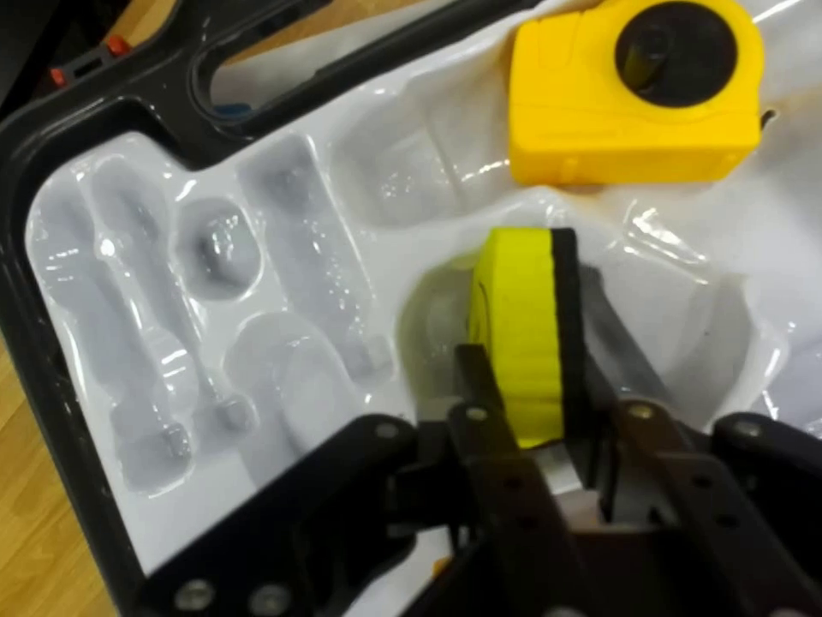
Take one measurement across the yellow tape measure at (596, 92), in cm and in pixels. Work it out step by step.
Real span ≈ 6.1 cm
Opposite edges: (509, 94), (759, 91)
Span in the image = √((759 − 509)² + (94 − 91)²) = 250 px
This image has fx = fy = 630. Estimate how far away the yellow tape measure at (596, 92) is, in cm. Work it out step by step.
Depth = focal length × real span ÷ span in the image = 630 × 6.1 ÷ 250 = 15.4 cm
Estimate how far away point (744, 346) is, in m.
0.16
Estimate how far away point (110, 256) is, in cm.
19.0
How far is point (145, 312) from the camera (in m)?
0.19
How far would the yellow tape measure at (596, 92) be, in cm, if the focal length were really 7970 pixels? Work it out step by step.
Depth = focal length × real span ÷ span in the image = 7970 × 6.1 ÷ 250 = 194.5 cm
